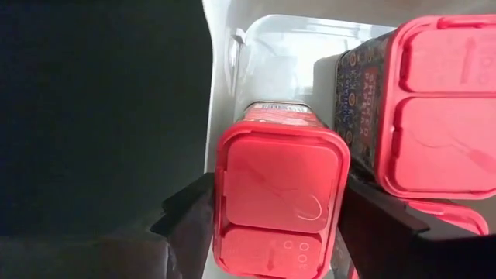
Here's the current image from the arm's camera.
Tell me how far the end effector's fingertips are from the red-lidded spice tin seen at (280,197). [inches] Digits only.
0.6

